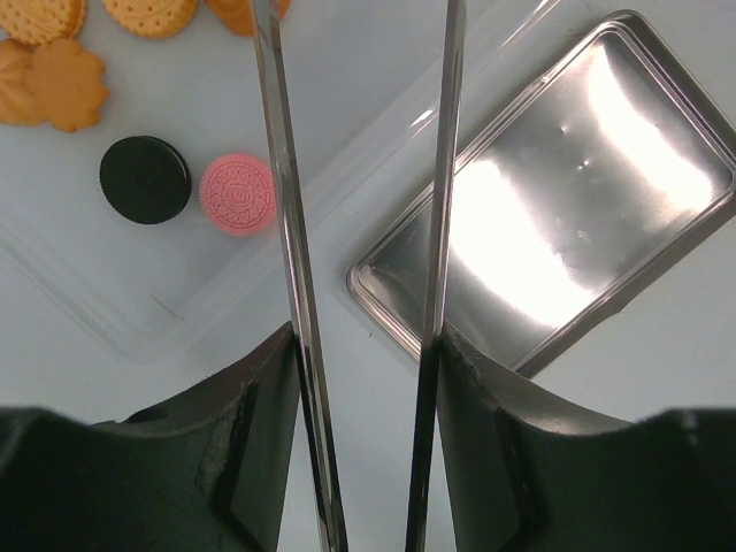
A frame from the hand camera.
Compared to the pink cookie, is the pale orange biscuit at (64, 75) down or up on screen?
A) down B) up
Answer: B) up
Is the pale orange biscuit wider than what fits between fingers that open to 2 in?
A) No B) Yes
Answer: A) No
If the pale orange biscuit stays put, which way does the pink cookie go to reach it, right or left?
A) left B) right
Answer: A) left
